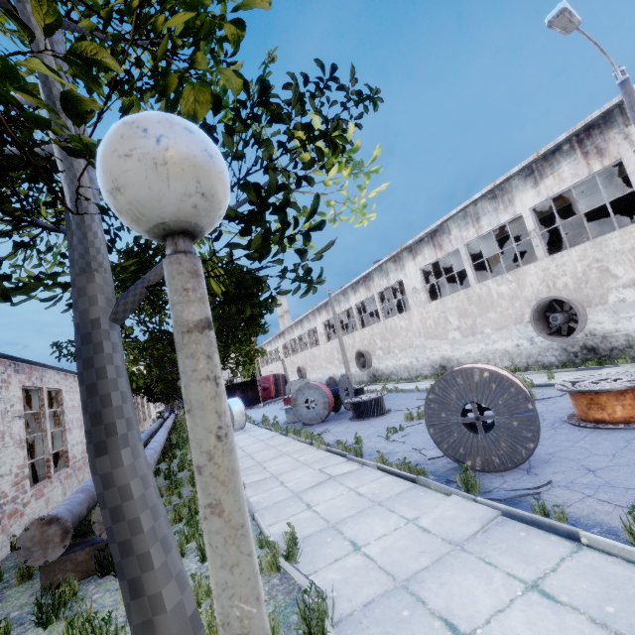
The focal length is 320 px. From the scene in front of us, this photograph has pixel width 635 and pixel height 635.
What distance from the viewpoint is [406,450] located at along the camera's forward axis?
8750 mm

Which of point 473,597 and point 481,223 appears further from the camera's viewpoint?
point 481,223

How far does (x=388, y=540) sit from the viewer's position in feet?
15.8

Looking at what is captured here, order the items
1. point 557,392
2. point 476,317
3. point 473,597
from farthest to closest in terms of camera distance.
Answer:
point 476,317 > point 557,392 > point 473,597

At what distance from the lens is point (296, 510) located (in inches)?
260

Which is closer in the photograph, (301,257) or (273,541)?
(301,257)

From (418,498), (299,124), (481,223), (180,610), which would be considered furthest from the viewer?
(481,223)

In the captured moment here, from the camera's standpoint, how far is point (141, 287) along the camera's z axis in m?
2.53

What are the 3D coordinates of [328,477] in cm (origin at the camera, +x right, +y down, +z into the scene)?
(28, 399, 790)

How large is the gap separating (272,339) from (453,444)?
54629mm

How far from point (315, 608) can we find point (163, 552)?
2278 mm

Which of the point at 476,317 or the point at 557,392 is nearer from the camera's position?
the point at 557,392

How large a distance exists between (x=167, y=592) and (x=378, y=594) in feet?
9.59

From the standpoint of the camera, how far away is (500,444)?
20.2 feet

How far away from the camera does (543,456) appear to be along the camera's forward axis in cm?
643

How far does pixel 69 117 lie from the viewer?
131 centimetres

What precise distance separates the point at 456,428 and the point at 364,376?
84.5ft

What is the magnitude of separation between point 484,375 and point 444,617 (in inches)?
163

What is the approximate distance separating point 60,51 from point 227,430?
3.89m

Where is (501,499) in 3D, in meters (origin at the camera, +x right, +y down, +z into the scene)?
(2.91, 2.88, 5.02)

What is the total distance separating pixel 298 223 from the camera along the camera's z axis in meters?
2.85

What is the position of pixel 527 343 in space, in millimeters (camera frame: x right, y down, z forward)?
(11091, 1390, 16781)

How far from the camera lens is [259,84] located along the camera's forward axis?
9.29ft
